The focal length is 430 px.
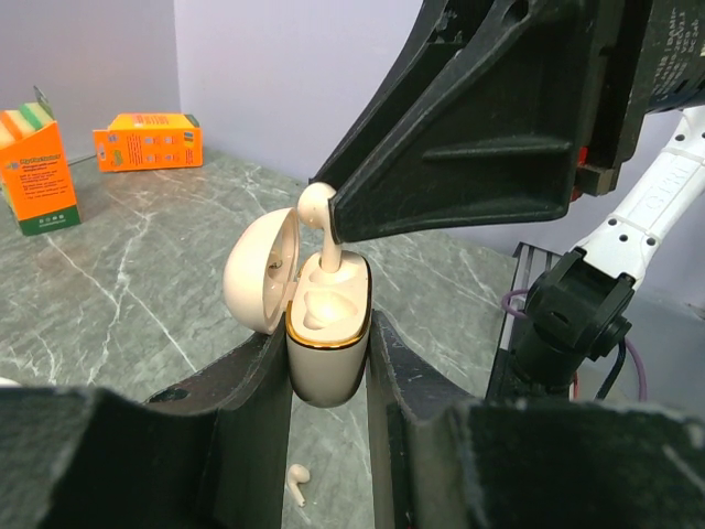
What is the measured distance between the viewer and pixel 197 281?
1.722 feet

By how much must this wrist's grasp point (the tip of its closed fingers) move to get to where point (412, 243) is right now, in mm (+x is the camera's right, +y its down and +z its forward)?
(102, -55, 524)

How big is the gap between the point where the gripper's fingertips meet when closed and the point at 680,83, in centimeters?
15.3

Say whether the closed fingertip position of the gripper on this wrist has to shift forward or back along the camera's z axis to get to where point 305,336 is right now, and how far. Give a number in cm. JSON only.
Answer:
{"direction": "back", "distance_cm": 4.1}

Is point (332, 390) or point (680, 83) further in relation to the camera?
point (680, 83)

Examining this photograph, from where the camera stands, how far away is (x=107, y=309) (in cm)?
46.6

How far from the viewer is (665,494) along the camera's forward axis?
1.19 inches

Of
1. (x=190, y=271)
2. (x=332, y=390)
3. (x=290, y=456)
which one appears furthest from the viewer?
(x=190, y=271)

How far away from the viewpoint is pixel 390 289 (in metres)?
0.574

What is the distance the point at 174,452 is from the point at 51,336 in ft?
1.548

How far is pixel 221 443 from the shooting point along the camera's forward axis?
6.3 centimetres

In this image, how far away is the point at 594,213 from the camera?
65.5 cm

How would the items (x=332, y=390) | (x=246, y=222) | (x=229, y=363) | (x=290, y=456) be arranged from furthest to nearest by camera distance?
(x=246, y=222), (x=290, y=456), (x=332, y=390), (x=229, y=363)

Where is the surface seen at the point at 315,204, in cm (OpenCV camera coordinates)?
(-1.1, -2.0, 13.5)

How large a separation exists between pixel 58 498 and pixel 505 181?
14.2cm

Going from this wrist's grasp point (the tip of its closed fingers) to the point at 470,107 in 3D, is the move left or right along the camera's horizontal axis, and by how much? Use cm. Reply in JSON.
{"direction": "right", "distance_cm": 4.2}

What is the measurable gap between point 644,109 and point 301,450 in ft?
1.135

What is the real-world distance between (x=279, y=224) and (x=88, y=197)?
631mm

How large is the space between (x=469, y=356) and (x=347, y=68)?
48.7cm

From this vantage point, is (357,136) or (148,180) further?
(148,180)

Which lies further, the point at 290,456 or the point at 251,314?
the point at 290,456

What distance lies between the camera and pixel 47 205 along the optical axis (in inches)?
21.15

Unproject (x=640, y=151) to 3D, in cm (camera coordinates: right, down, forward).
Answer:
(39.8, -15.9, 58.7)

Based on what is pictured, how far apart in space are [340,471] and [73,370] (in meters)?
0.266

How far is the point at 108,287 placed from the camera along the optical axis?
494mm

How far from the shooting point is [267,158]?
84.7 centimetres

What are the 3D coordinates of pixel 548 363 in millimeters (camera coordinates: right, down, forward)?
(202, 98, 440)
